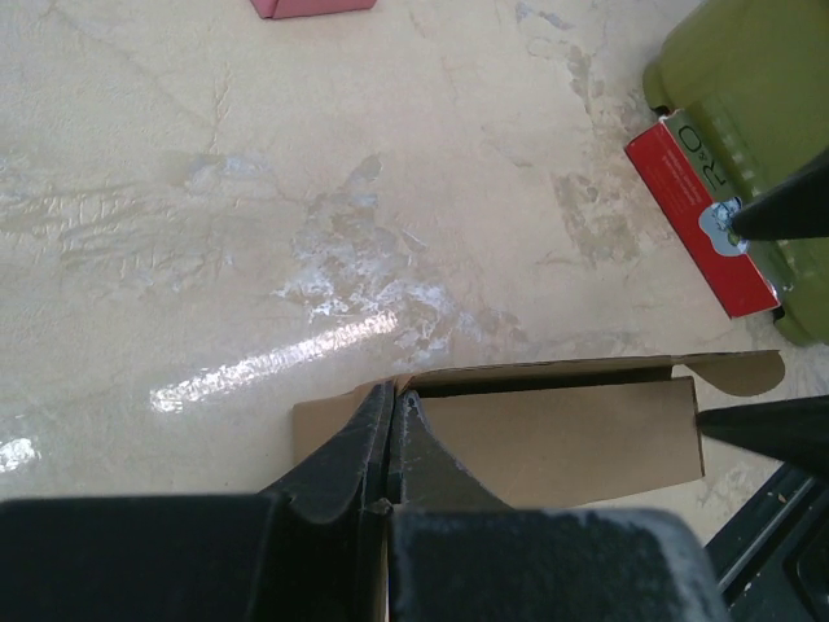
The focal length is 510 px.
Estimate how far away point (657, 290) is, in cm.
41.8
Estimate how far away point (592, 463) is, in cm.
21.5
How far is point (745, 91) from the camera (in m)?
0.413
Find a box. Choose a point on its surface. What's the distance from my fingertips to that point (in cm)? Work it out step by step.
Where the fingertips would meet: pixel (394, 398), depth ~ 14.8 cm
Box: pixel (687, 180), depth ~ 42.6 cm
Forward = object depth - fingertip depth = 42.6 - 14.8 = 27.8 cm
Right of the fingertips ~ 23.3 cm
Down from the fingertips ~ -13.9 cm
Total distance = sqrt(forward**2 + right**2 + down**2) = sqrt(27.8**2 + 23.3**2 + (-13.9)**2) = 38.8 cm
